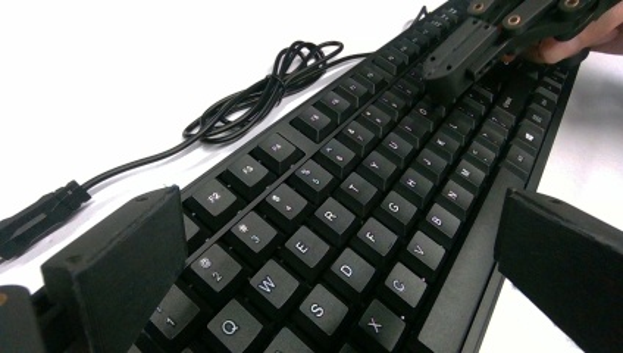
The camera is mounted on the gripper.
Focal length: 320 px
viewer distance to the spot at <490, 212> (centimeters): 15.4
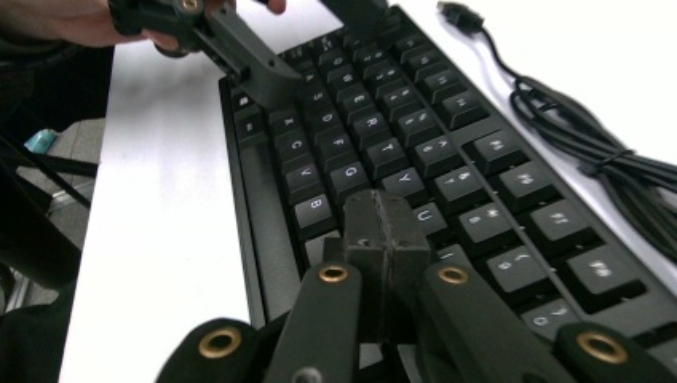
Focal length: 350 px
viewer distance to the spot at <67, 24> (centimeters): 19.5
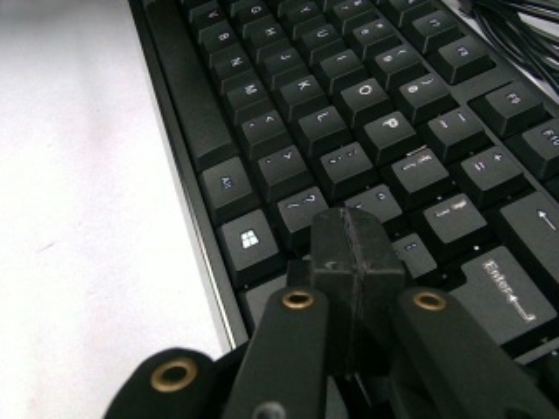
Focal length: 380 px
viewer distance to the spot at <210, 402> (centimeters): 5.4
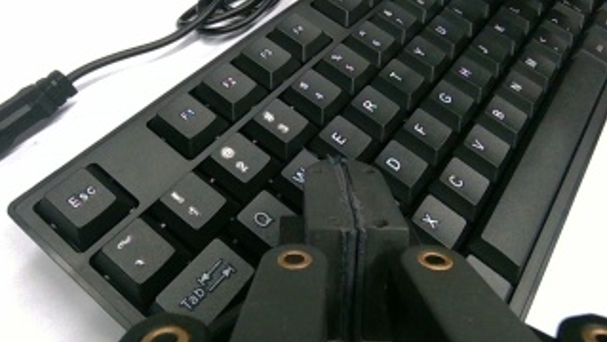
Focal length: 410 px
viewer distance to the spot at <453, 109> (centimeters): 14.8
